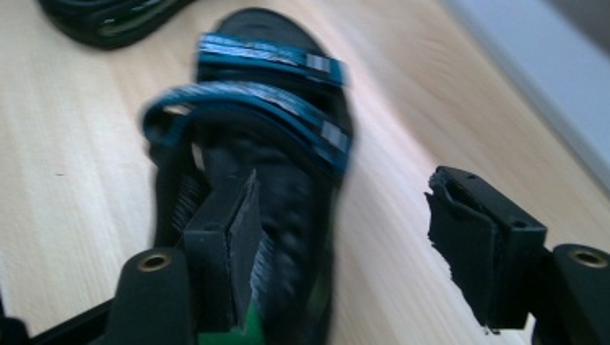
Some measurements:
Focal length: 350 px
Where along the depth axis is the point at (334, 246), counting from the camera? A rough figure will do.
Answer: 185 mm.
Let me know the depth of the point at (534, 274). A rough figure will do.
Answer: 69 mm.
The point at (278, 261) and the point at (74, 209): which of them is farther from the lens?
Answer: The point at (74, 209).
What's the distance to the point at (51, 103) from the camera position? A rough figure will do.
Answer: 208 mm.
